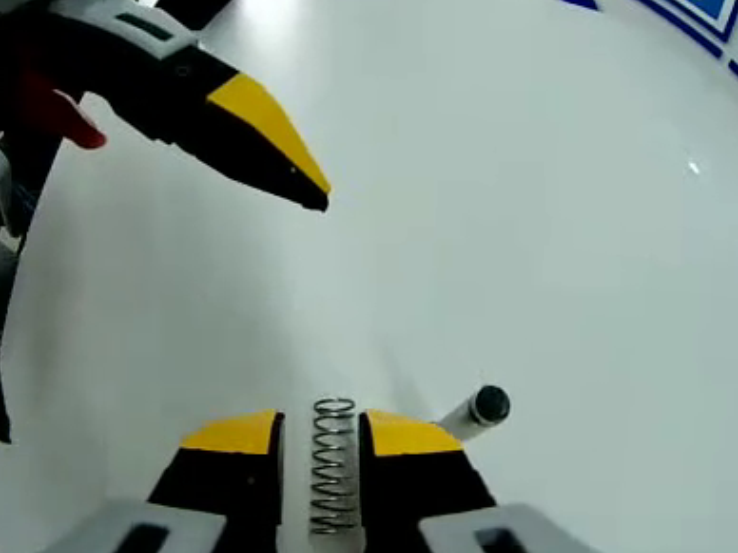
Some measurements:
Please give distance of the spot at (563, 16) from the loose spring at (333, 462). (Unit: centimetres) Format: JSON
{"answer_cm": 75.2}
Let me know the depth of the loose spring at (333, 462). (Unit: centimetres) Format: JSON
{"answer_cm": 13.9}
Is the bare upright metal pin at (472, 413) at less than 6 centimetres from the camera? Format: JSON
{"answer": false}
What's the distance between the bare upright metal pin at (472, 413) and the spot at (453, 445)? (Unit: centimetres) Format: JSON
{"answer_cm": 1.4}
